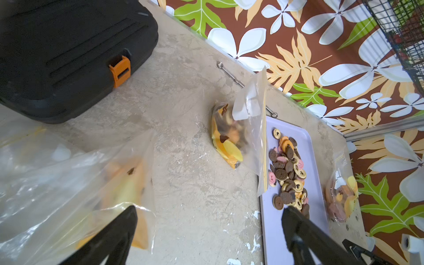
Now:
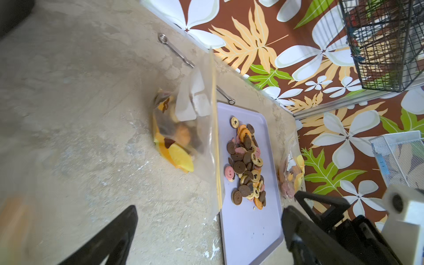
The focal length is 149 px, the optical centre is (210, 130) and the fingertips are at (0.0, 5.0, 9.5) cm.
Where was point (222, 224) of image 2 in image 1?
[263, 223]
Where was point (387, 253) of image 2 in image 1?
out of view
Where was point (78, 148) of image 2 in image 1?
[166, 136]
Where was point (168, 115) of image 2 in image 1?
[224, 118]
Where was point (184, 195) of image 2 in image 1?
[231, 186]
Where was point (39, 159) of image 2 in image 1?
[147, 139]
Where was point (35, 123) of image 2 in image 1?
[147, 117]
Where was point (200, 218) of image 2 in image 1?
[243, 210]
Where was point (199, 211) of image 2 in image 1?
[243, 204]
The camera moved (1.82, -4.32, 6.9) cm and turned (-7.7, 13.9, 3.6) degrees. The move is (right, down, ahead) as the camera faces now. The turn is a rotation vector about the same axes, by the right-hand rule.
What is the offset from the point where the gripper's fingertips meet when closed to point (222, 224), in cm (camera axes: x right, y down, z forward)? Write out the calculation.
In image 1: (263, 223)
Lens distortion: small
With the camera's turn undone = (263, 223) rotated by (7.7, -13.9, -3.6) degrees = (227, 191)
Parallax in y = 191 - 224 = -33 px
Pixels from centre = 191 - 130 = 61 px
Depth = (focal length * move down - pixels from centre * move ahead) / parallax = (149 * (-4.32) - 61 * 6.9) / (-33) = (-643.68 - 420.9) / (-33) = -1064.58 / (-33) = 32.3 cm
Right of the camera ≈ 2.4 cm
Down from the camera ≈ 19.0 cm
Offset = (right, down, depth) - fingertips = (2.4, 19.0, 32.3) - (0.0, 5.0, 9.5) = (2.4, 14.0, 22.8) cm
Would the fingertips close on that exact spot? no
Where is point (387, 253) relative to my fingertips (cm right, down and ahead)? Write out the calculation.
In image 1: out of view, so can't triangulate
Depth by eye ≈ 17.8 cm
Right of the camera ≈ 21.2 cm
Down from the camera ≈ 13.8 cm
Offset = (right, down, depth) - fingertips = (21.2, 13.8, 17.8) - (0.0, 5.0, 9.5) = (21.2, 8.8, 8.3) cm
Would the fingertips close on that exact spot? no
